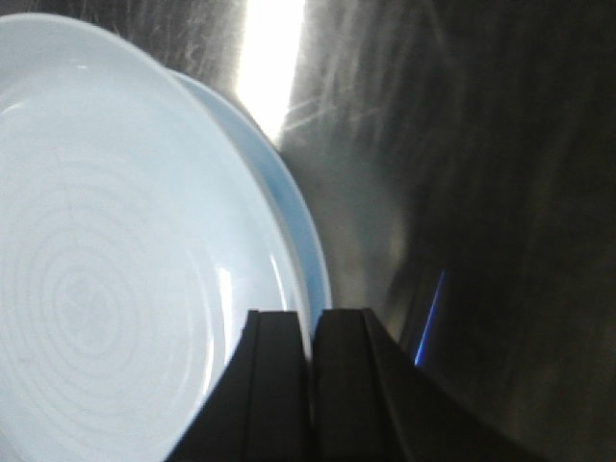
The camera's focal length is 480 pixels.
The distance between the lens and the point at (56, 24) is 14 cm.
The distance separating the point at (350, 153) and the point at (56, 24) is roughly 10 cm.
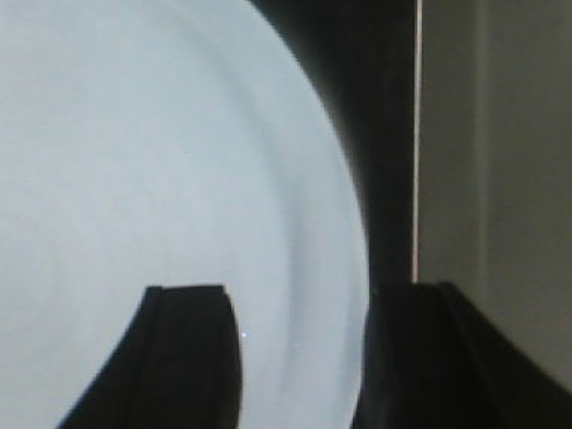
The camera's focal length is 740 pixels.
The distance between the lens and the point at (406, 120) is 18 cm.
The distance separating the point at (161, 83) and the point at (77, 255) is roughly 5 cm.
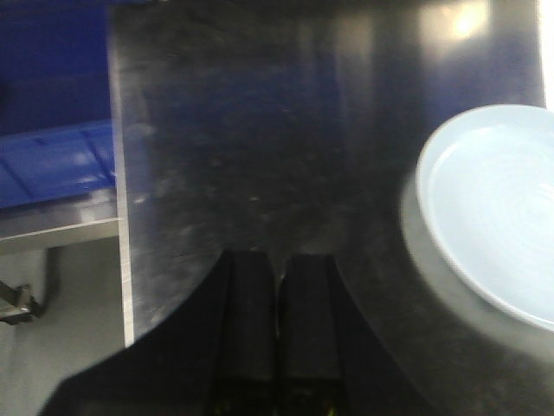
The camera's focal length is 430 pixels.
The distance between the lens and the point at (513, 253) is 29 cm.
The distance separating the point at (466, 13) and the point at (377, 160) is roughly 22 cm.
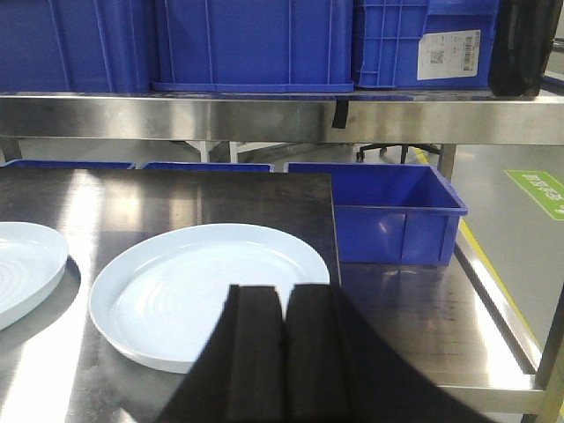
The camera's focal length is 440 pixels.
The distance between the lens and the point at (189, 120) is 60 cm.
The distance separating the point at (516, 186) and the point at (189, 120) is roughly 221 cm.
